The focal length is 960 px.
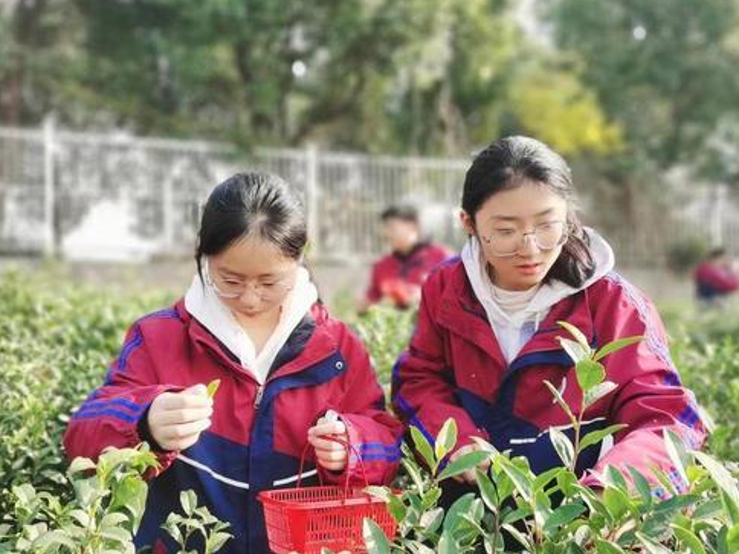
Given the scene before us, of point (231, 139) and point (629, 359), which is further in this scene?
point (231, 139)

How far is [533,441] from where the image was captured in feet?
6.04

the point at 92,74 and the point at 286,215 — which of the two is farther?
the point at 92,74

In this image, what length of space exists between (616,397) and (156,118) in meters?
11.6

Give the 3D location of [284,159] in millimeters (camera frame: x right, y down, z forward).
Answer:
(-1011, -1401, 11464)

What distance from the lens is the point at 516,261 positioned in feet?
5.95

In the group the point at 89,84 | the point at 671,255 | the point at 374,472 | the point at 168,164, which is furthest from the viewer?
the point at 671,255

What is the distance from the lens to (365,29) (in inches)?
455

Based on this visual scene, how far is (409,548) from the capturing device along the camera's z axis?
3.93ft

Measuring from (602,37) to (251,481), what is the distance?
15310 millimetres

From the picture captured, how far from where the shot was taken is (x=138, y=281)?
984 centimetres

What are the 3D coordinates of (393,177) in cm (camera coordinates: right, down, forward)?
(30, -125, 1220)

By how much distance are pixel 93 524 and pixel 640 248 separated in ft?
48.5

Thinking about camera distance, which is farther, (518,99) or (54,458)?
(518,99)

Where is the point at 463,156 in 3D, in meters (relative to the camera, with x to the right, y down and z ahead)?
(1.41, -1.81, 14.54)

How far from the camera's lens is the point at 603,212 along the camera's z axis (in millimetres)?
15410

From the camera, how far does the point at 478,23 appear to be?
13.1 meters

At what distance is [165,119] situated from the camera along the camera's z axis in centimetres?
1261

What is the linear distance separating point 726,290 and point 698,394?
10.2m

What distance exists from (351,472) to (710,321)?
4.53 meters

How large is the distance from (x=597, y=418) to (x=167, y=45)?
415 inches

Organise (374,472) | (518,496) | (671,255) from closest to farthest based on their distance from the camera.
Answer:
1. (518,496)
2. (374,472)
3. (671,255)

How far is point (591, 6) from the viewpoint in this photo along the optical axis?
15993mm
